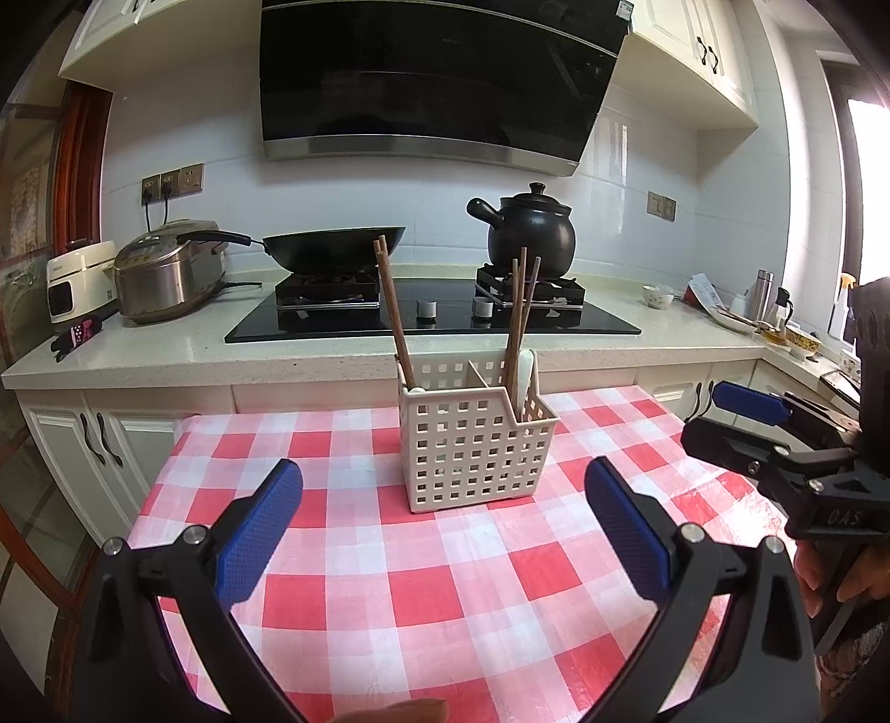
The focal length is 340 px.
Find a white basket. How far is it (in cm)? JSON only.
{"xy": [468, 450], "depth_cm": 30.6}
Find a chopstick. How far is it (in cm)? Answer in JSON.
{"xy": [381, 252], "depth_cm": 27.5}
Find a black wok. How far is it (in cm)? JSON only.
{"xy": [347, 249], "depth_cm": 59.6}
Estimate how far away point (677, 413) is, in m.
0.72
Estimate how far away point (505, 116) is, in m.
0.72
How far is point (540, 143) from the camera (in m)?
0.80
